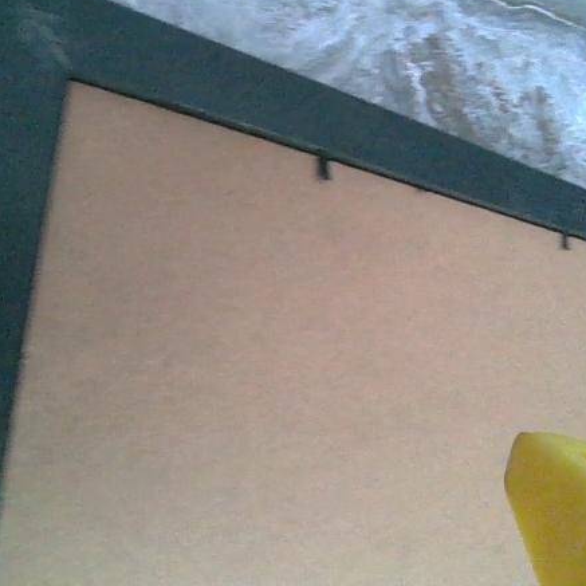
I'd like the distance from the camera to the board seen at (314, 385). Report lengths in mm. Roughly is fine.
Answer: 161
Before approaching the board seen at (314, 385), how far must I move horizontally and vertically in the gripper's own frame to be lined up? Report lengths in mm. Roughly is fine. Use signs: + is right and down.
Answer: +21, +31
